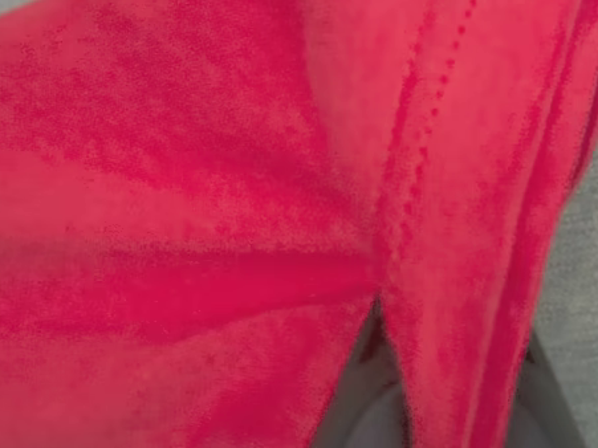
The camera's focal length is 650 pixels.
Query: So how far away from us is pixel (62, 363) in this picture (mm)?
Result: 136 mm
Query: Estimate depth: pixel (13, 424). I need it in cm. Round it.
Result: 14 cm
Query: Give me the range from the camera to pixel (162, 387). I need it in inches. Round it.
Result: 5 in
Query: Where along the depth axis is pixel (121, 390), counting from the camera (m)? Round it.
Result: 0.13 m
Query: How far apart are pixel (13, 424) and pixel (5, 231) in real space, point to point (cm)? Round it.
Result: 4 cm
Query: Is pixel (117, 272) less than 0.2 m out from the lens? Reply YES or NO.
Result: YES
